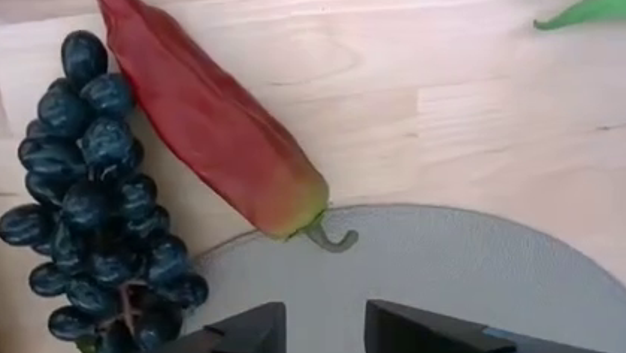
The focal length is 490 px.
length (the red pepper): 146 millimetres
the red pepper breadth: 40 millimetres
